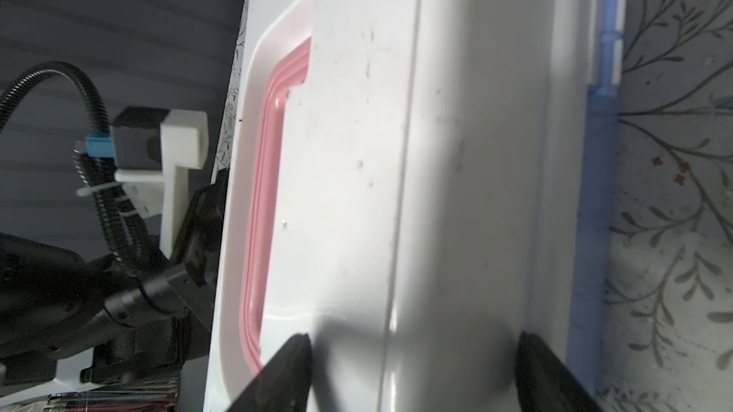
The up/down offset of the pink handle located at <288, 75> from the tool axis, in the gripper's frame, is 5.7 centimetres up.
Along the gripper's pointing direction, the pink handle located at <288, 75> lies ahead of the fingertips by 7.0 centimetres.
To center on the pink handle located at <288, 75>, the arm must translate left.
